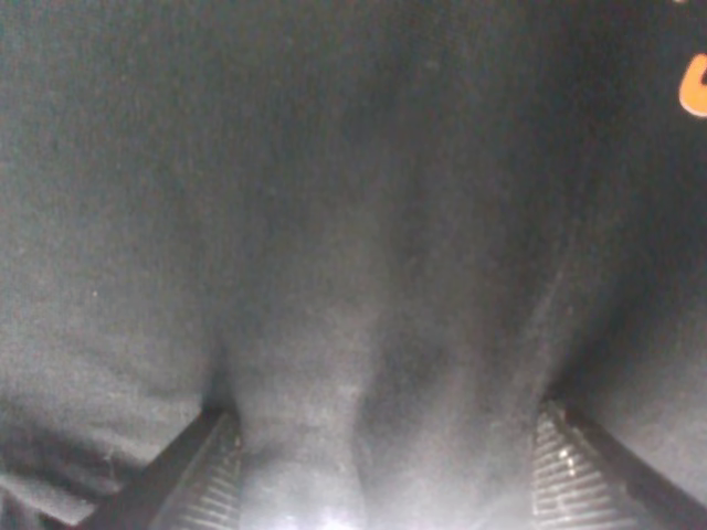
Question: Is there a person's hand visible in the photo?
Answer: No, no hand is visible.

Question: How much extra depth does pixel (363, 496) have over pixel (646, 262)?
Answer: Around 2.9 cm

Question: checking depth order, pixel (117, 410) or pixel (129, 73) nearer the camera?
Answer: Pixel (129, 73)

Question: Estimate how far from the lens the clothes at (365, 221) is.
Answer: Around 11.6 cm

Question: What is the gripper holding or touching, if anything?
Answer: The gripper's fingers appear to be pressing against dark fabric.

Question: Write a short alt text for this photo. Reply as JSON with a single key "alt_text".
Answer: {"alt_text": "Blurry close-up of dark fabric with two ridged gripper fingers at the bottom and a bit of orange at the right edge."}

